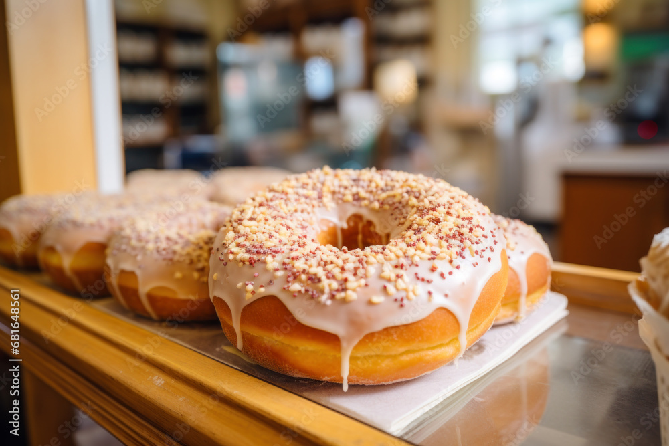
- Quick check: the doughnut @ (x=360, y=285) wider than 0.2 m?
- no
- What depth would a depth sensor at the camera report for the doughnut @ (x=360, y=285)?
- 0.206 m
